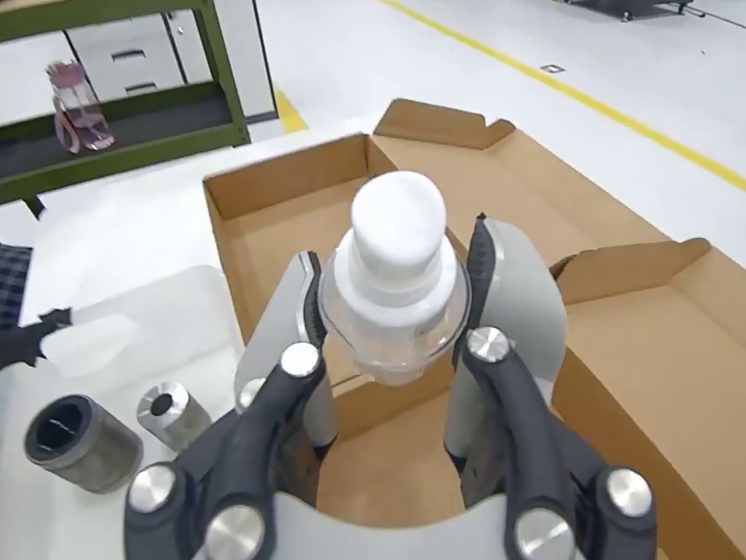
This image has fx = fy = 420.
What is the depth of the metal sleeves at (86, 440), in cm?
27.8
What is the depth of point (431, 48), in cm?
272.2
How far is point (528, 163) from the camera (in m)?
0.605
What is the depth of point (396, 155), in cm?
51.6
